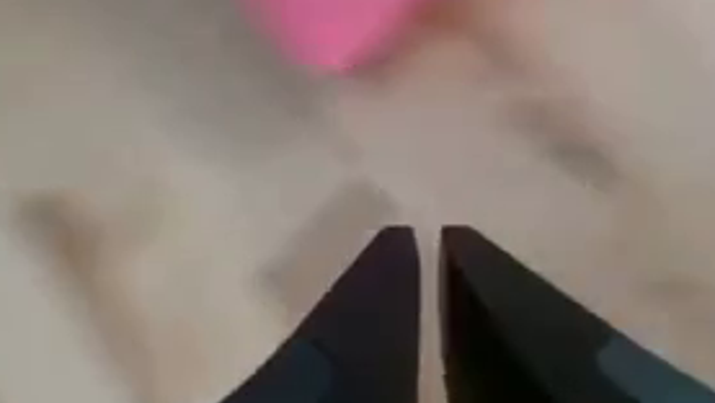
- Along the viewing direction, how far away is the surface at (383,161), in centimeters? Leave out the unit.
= 20.6
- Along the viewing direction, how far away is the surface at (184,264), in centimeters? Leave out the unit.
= 22.3
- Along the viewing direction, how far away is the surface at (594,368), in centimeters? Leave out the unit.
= 6.9
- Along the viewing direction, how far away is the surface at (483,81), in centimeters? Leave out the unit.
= 19.9
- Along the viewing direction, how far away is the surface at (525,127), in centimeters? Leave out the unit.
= 19.5
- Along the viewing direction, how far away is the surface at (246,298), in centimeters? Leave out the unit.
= 21.6
